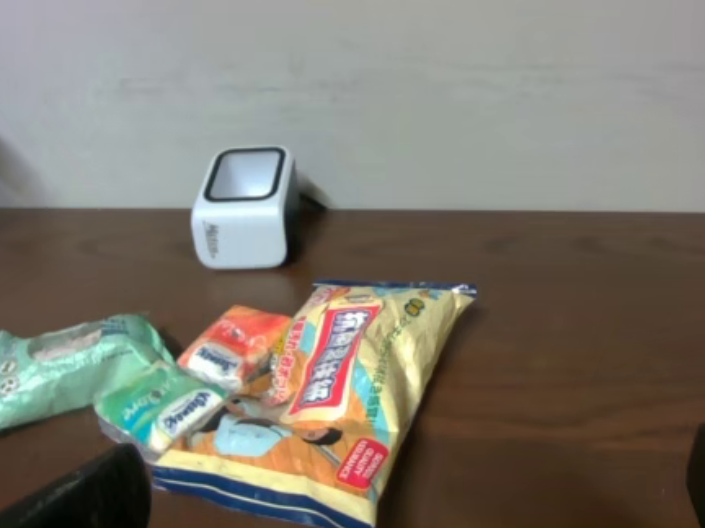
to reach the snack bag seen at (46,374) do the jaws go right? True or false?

False.

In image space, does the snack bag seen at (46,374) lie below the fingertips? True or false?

False.

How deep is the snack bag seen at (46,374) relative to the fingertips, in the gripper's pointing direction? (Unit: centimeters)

Around 20.6 centimeters.

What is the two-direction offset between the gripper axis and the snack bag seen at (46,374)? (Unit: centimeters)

Left 22.8 centimeters; down 11.4 centimeters.

